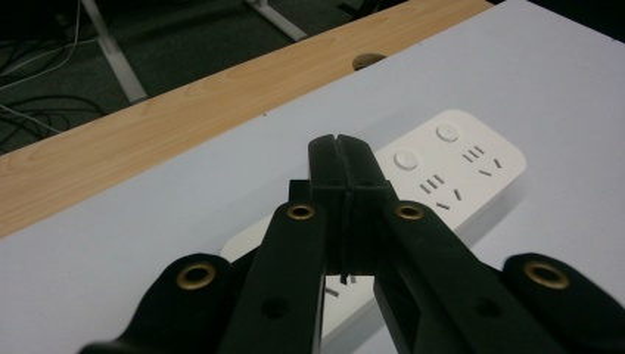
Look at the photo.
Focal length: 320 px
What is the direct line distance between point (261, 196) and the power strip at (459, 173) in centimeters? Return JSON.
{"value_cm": 13.2}
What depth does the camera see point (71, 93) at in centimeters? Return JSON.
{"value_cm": 130.6}
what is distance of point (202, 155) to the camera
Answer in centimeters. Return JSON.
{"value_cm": 24.4}
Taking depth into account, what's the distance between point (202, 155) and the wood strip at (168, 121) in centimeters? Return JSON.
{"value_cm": 7.5}
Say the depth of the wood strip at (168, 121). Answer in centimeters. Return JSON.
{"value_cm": 29.1}
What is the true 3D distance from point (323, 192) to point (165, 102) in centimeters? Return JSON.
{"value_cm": 27.3}
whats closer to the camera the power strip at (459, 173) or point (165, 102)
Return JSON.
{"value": "power strip at (459, 173)"}
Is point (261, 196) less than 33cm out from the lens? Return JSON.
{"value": true}
